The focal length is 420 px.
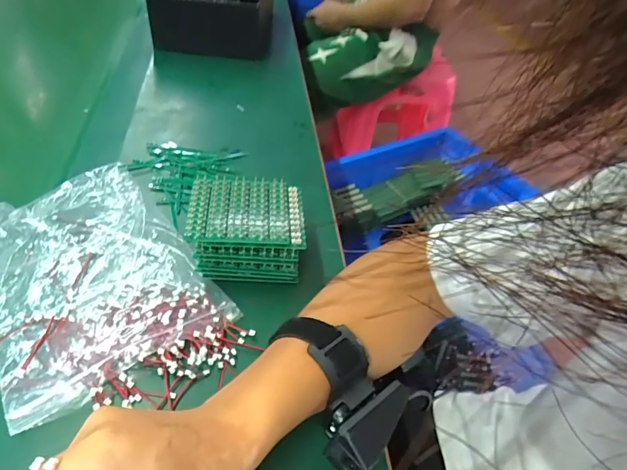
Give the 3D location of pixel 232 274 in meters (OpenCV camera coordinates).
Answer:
(-0.073, 0.036, 0.369)

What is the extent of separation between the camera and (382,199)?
982 millimetres

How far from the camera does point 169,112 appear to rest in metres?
0.562

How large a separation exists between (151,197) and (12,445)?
259 millimetres

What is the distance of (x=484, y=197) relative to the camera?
1.083 metres

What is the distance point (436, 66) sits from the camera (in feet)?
4.614

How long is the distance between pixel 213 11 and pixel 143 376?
1.972 feet

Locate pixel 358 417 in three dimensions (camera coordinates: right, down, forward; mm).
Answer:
(28, 116, 266)

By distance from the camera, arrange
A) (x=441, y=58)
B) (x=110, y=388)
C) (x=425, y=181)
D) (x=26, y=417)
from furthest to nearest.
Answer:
1. (x=441, y=58)
2. (x=425, y=181)
3. (x=110, y=388)
4. (x=26, y=417)

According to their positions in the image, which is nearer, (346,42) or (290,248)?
(290,248)

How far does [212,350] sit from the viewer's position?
32.1cm

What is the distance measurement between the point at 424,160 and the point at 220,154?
68.1 cm

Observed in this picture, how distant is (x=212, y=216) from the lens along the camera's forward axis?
1.171ft

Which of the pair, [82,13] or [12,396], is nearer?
[12,396]

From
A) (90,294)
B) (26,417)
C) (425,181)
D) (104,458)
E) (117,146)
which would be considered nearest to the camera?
(104,458)

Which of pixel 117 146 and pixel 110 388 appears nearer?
pixel 110 388

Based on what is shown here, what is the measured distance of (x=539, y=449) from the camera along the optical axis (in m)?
0.393

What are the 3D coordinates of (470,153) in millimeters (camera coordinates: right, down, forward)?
(392, -206, 1079)

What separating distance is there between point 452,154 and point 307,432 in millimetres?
933

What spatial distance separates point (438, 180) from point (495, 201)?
0.186 metres

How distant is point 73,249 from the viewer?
0.370 metres

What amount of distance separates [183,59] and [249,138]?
0.711 feet

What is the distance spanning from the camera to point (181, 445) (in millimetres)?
200
